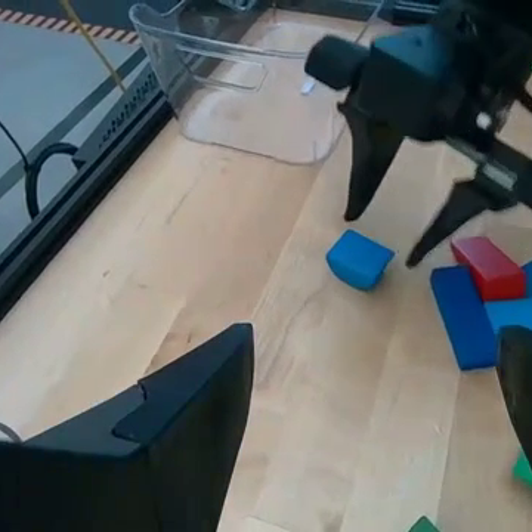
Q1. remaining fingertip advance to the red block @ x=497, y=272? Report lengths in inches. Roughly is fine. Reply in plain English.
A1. The approach-axis offset between the TCP and the red block @ x=497, y=272 is 8 inches.

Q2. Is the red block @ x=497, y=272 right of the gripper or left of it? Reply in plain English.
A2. Horizontally, the red block @ x=497, y=272 is offset from the gripper to the right.

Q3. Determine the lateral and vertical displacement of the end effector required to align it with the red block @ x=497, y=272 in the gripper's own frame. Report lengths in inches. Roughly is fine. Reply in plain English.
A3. Aligning the claw with the red block @ x=497, y=272 in the end effector's frame takes 4 inches right and 2 inches down.

